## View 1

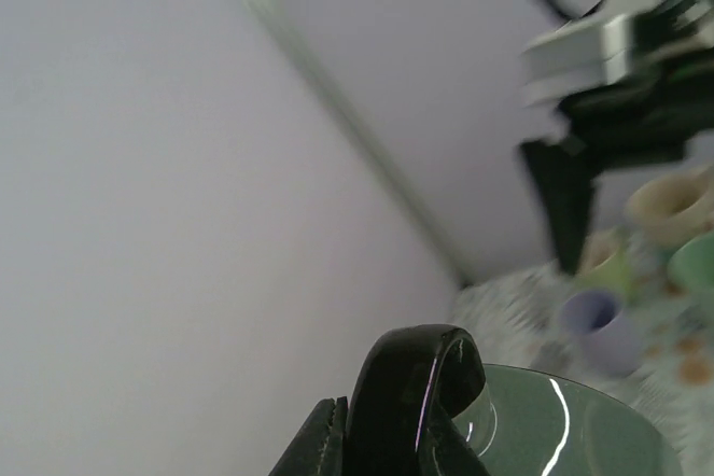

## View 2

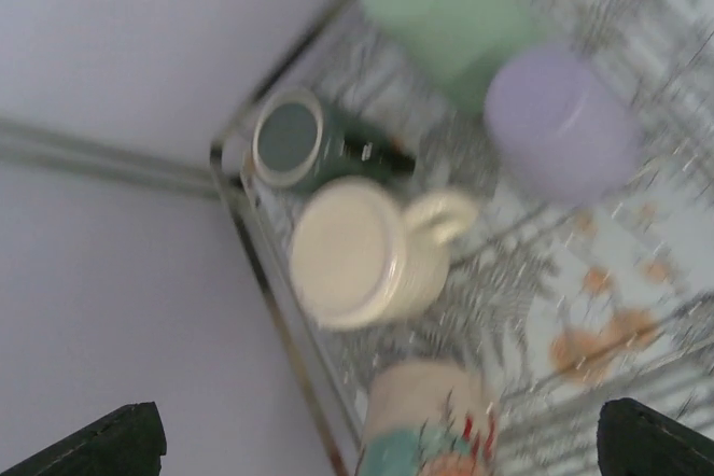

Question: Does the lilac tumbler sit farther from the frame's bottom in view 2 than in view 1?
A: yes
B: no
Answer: A

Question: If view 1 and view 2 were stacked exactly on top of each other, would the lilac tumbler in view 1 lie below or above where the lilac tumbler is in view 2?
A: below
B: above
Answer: A

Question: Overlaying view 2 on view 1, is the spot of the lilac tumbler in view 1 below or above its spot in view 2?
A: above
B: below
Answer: B

